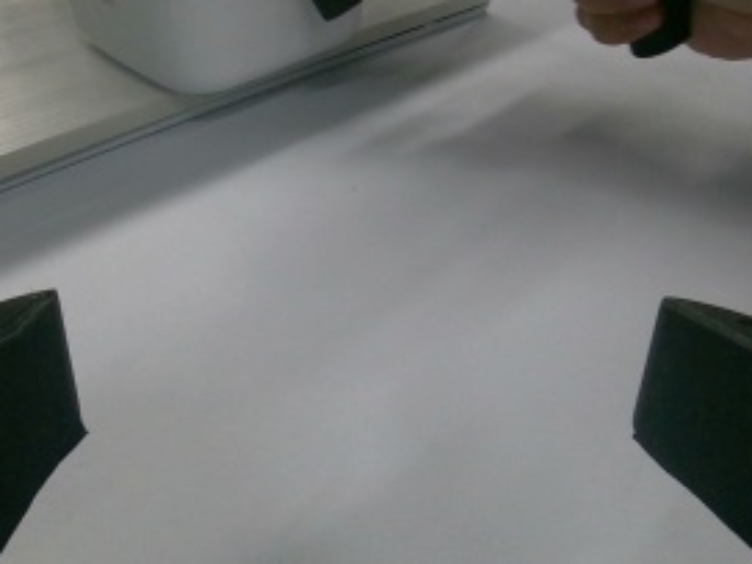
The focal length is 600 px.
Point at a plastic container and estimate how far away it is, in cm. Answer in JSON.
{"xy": [200, 45], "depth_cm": 23.5}
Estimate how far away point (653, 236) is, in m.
0.24
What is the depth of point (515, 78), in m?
0.32
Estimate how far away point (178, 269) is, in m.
0.21
